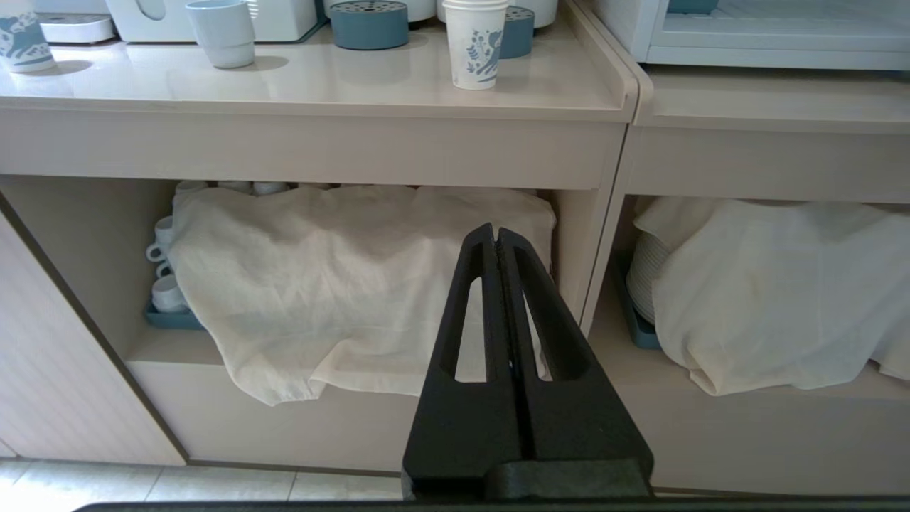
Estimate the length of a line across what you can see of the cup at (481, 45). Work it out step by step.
Actual size ≈ 5.8 cm
Endpoints: (448, 45), (500, 45)
Size in the image = 500 − 448 = 52 px
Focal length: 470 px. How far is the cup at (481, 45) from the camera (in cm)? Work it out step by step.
Depth = focal length × actual size ÷ size in the image = 470 × 5.8 ÷ 52 = 52.4 cm
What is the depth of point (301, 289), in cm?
82.4
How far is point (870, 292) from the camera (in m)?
0.748
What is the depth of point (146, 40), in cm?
71.2
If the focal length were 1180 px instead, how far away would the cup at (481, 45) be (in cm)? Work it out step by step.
Depth = focal length × actual size ÷ size in the image = 1180 × 5.8 ÷ 52 = 131.6 cm
